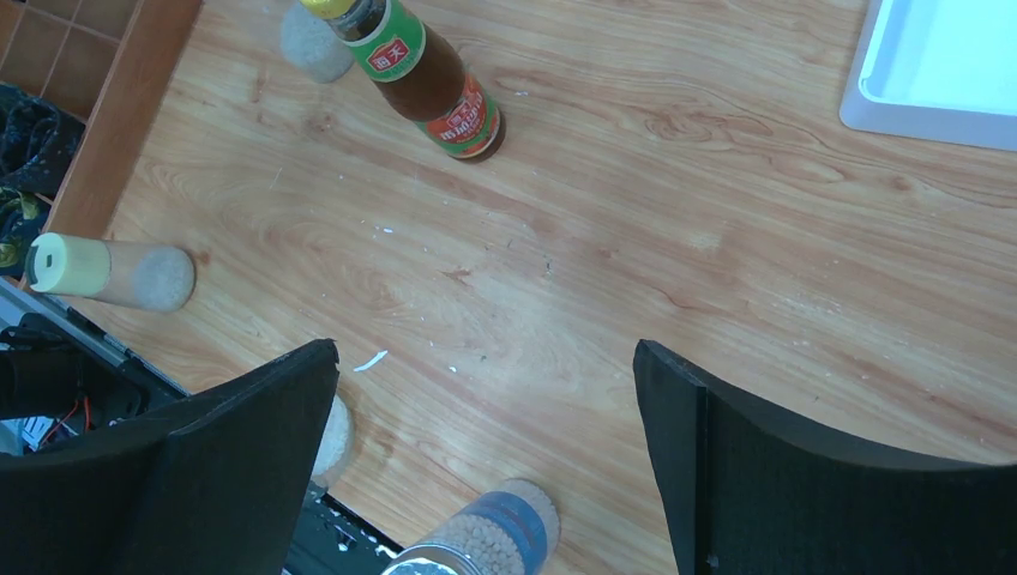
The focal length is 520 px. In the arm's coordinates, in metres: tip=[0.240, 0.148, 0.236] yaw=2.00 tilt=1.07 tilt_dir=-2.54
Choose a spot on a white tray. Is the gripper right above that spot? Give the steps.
White tray: at (930, 90)
Where the gripper would land: (592, 367)
Gap right in the picture ≈ 0.213 m
Gap up in the picture ≈ 0.165 m
Picture right, in the arm's axes = (cos(yaw), sin(yaw)) = (cos(2.00), sin(2.00)) = (-0.416, 0.909)
Picture up, in the arm's axes = (-sin(yaw), cos(yaw)) = (-0.909, -0.416)
Move = gap right × picture right + gap up × picture up = 0.213 × (-0.416, 0.909) + 0.165 × (-0.909, -0.416) = (-0.239, 0.125) m
New position = tip + move = (0.240, 0.148) + (-0.239, 0.125) = (0.001, 0.273) m
Distance to move = √((-0.239)² + 0.125²) = 0.270 m
Lined up (within 0.02 m)? 0.270 ≥ 0.02, so no
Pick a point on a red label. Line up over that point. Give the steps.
Red label: at (390, 53)
Where the gripper would land: (592, 367)
Gap right in the picture ≈ -0.079 m
Gap up in the picture ≈ 0.161 m
Picture right, in the arm's axes = (cos(yaw), sin(yaw)) = (cos(2.00), sin(2.00)) = (-0.416, 0.909)
Picture up, in the arm's axes = (-sin(yaw), cos(yaw)) = (-0.909, -0.416)
Move = gap right × picture right + gap up × picture up = -0.079 × (-0.416, 0.909) + 0.161 × (-0.909, -0.416) = (-0.113, -0.139) m
New position = tip + move = (0.240, 0.148) + (-0.113, -0.139) = (0.127, 0.009) m
Distance to move = √((-0.113)² + (-0.139)²) = 0.179 m
Lined up already (within 0.02 m)? 0.179 ≥ 0.02, so no
